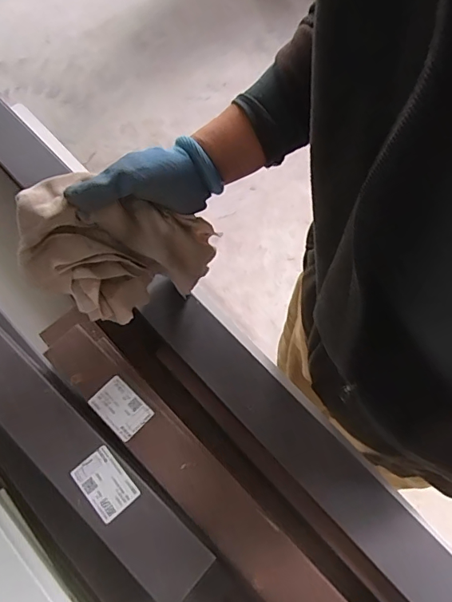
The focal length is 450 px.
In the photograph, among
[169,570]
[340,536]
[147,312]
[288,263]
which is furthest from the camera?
[288,263]

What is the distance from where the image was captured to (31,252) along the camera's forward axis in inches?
15.60

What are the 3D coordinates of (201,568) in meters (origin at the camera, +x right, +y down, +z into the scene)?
(-0.022, 0.239, 0.400)

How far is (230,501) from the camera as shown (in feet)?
1.411

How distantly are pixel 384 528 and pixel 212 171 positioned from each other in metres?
0.390

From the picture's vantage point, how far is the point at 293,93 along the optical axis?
0.405m

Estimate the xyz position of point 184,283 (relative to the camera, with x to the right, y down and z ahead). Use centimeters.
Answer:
(-4.5, -1.8, 48.1)

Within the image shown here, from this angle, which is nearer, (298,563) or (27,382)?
(298,563)

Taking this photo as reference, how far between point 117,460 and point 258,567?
16.3 cm

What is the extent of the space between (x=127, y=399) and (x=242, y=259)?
1.191 meters

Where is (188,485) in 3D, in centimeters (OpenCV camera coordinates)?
(-3.6, 17.9, 43.4)

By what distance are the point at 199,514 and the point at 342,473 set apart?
0.162 metres

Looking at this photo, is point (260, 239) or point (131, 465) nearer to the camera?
point (131, 465)

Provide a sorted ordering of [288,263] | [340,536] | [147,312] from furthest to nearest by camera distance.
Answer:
[288,263] > [147,312] > [340,536]

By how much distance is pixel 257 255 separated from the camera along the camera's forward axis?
1631 millimetres

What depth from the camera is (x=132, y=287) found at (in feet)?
1.435

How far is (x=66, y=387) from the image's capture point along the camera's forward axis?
1.568 ft

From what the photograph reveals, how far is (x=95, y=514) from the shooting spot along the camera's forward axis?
41.9 centimetres

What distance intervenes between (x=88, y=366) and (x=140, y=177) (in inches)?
8.50

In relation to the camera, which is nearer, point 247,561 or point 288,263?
point 247,561

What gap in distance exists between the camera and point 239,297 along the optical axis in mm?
1601

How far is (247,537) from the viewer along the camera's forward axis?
41.6 centimetres

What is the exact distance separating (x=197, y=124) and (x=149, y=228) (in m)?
1.560
